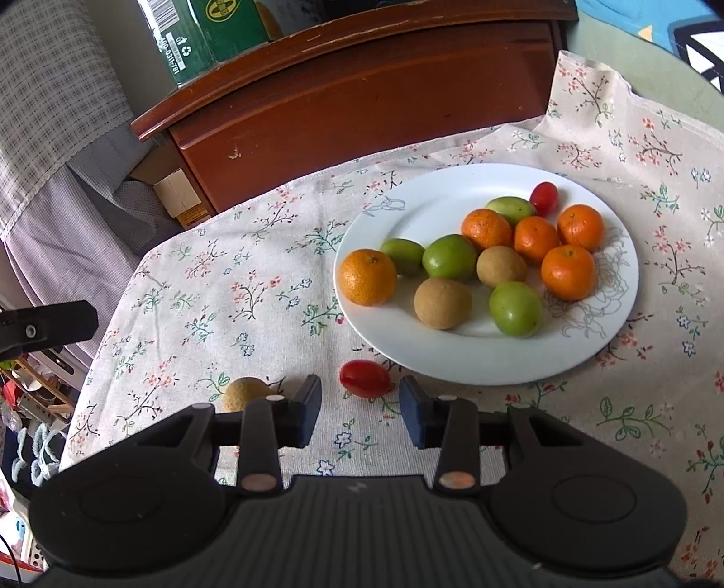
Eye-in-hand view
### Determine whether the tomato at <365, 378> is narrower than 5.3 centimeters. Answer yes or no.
Yes

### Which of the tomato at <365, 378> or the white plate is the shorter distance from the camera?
The tomato

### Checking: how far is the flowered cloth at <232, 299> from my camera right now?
27.1 centimeters

